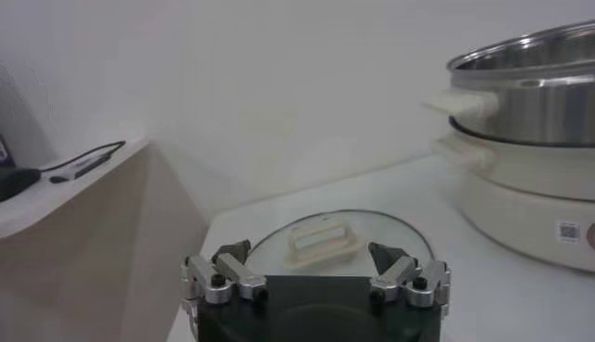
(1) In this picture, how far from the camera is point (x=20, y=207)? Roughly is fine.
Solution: 0.35 m
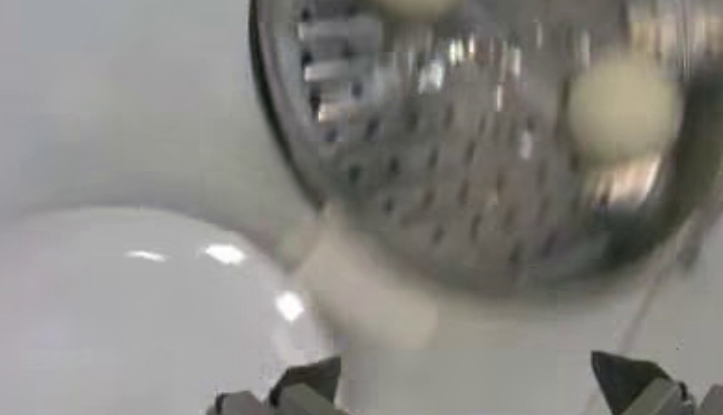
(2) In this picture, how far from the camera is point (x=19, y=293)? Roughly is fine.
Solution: 0.46 m
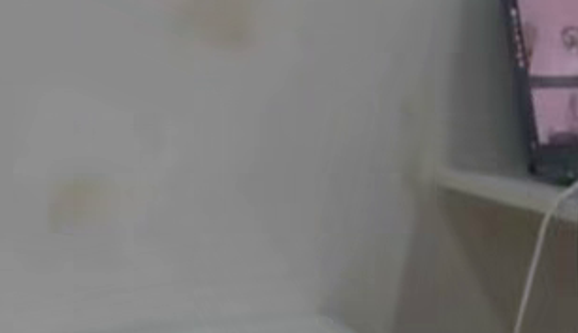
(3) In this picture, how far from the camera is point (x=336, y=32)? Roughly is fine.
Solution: 0.67 m
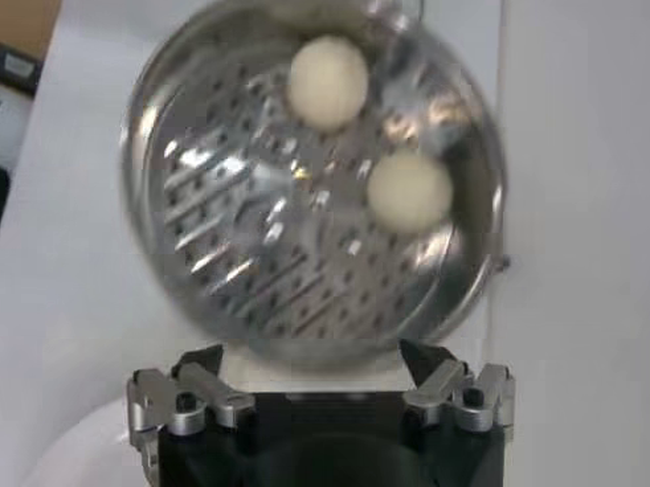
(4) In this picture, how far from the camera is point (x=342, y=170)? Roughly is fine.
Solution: 0.40 m
